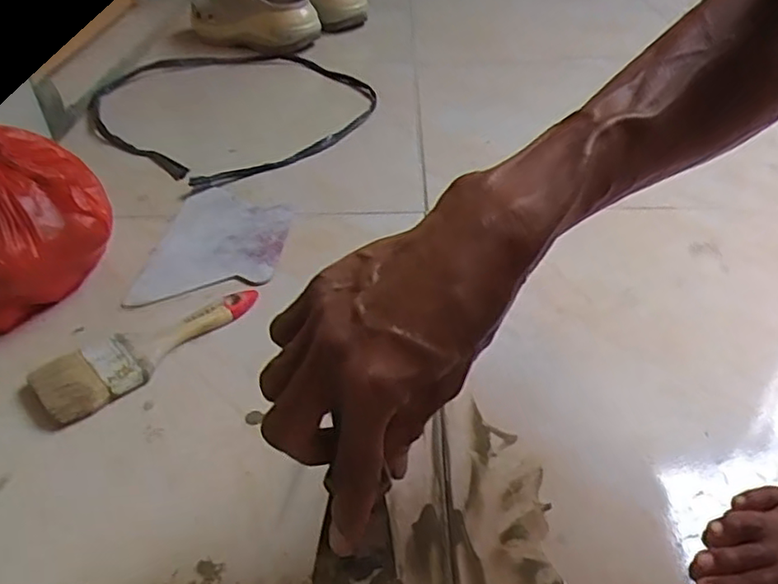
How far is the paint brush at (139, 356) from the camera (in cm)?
53.4
